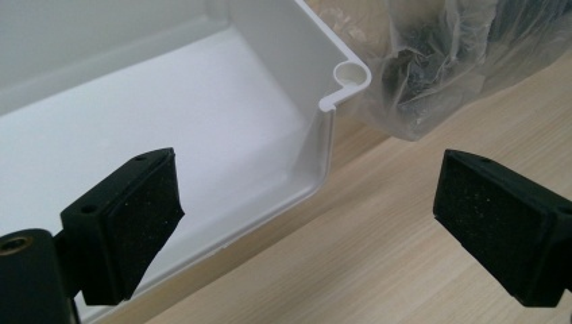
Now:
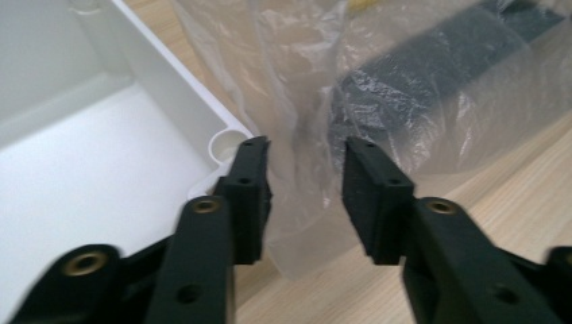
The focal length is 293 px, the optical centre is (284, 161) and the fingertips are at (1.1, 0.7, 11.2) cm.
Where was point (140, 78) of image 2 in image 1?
[238, 23]
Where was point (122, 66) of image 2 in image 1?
[224, 11]
